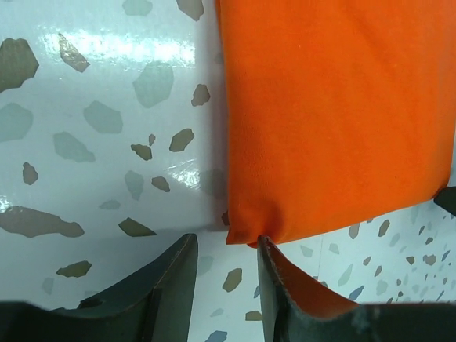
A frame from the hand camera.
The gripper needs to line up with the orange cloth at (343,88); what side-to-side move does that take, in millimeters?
right 64 mm
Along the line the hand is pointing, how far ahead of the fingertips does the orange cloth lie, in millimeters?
73 mm
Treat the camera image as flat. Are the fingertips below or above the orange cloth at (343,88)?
below
